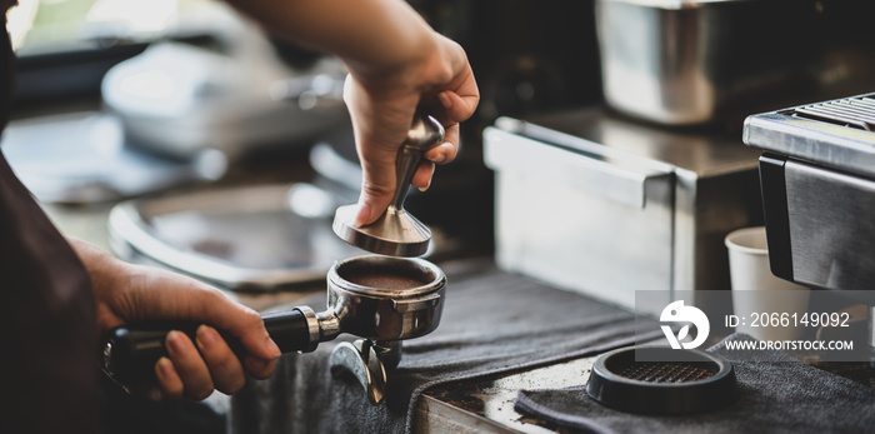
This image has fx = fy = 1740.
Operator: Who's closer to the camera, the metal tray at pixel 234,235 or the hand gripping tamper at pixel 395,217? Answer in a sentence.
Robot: Checking the metal tray at pixel 234,235 against the hand gripping tamper at pixel 395,217, the one with less depth is the hand gripping tamper.
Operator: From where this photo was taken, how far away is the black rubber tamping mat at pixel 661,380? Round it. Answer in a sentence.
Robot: The distance from the camera to the black rubber tamping mat at pixel 661,380 is 4 feet.
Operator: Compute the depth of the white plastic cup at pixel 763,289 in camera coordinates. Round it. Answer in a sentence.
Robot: The picture puts the white plastic cup at pixel 763,289 at a depth of 4 feet.
